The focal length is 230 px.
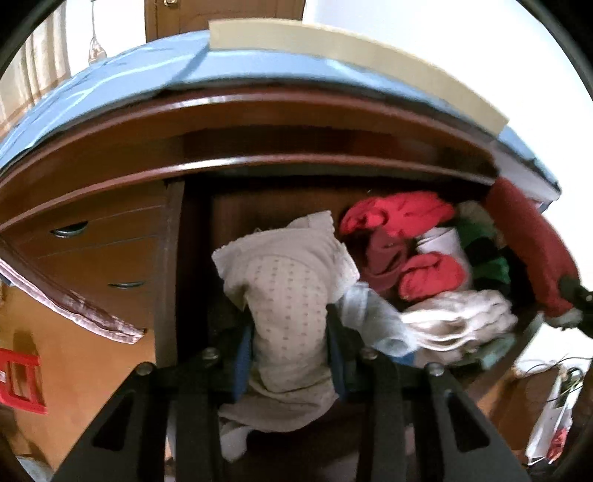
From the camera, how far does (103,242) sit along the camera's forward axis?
0.204m

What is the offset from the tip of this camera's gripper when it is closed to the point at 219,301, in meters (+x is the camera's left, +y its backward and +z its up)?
(0.057, -0.042, -0.004)

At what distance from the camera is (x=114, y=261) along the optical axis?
0.797 ft

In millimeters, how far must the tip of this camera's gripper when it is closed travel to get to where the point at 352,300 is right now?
50

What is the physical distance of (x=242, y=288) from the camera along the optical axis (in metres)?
0.121

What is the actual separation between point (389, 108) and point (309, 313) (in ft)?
0.387

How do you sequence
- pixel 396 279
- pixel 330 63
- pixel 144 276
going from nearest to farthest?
pixel 330 63 → pixel 396 279 → pixel 144 276

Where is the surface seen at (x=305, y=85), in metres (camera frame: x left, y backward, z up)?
(-0.007, -0.089, 0.082)

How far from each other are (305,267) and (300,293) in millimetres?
15

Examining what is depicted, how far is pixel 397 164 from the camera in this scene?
0.150 meters

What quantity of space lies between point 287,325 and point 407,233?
16.9 cm

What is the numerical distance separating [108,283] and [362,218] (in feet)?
1.302

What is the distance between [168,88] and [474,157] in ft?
0.744

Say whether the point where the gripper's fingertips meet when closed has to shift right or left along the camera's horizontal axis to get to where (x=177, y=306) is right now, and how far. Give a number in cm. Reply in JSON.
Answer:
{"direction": "left", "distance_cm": 5.6}

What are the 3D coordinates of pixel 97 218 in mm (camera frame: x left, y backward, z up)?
(200, -170, 36)

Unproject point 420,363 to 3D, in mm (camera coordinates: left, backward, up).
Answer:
(-102, -141, -86)

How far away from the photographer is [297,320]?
104 millimetres

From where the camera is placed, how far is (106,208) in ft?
0.534

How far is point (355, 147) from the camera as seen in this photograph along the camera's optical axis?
13.1cm

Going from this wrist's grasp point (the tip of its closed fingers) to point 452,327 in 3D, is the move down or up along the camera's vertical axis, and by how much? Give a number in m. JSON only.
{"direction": "down", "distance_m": 0.024}

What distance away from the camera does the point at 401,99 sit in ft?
0.324

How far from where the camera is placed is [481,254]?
0.679ft

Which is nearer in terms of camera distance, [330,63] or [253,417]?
[253,417]

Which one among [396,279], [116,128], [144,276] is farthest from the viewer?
[144,276]

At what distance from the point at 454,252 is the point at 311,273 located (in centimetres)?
21.9

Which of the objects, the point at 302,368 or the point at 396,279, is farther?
the point at 396,279

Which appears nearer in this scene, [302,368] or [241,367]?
[241,367]
